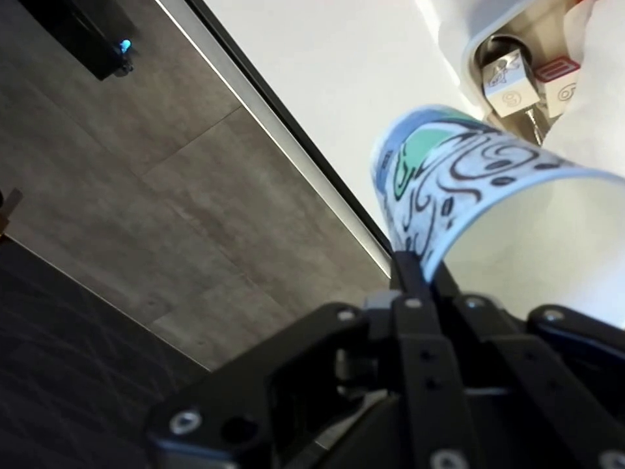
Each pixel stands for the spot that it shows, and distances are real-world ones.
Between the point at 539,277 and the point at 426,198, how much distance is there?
8.0cm

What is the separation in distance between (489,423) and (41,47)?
1.340 meters

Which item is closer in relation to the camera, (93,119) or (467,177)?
(467,177)

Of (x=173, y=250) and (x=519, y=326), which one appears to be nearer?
(x=519, y=326)

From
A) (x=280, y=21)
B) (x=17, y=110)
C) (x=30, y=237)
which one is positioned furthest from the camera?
(x=30, y=237)

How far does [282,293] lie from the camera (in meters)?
1.735

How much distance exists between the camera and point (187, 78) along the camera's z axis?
1225 mm

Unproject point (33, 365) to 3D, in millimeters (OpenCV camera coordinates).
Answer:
(-1042, 491, 1821)

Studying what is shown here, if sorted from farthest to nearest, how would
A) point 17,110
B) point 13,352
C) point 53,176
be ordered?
point 13,352
point 53,176
point 17,110

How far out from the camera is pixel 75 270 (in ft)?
5.218

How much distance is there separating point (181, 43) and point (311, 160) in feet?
2.868

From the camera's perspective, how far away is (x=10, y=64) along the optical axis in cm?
116.3

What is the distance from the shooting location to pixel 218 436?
0.277ft

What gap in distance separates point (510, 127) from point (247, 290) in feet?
4.599

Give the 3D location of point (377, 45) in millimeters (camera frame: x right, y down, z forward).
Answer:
(48, -140, 353)

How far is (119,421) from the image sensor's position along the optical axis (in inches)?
82.02

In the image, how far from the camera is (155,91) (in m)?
1.237

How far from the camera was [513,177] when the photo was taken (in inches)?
5.58

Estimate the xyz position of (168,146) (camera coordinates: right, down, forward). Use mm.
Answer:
(-396, -244, 1337)

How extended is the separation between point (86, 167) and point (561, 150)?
1.267 meters

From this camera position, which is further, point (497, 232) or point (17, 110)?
point (17, 110)

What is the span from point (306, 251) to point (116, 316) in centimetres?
72.3

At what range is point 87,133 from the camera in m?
1.291
